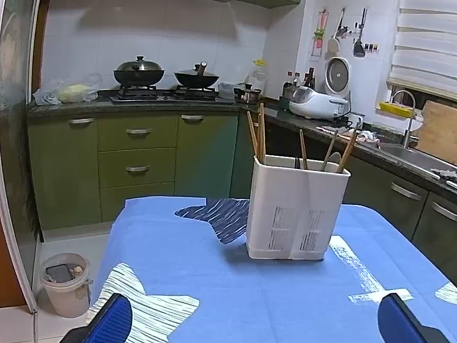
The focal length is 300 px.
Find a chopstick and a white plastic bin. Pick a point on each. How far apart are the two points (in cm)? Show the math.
Chopstick: pixel (257, 154), depth ≈ 45.6 cm
White plastic bin: pixel (293, 208), depth ≈ 45.3 cm
Difference across the image ≈ 9.8 cm
Depth difference = 45.6 - 45.3 = 0.3 cm
Total distance = sqrt(difference across the image^2 + depth difference^2) = sqrt(9.8^2 + 0.3^2) = 9.8 cm
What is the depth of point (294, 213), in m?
0.46
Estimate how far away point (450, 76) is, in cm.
123.3
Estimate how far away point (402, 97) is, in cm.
156.0
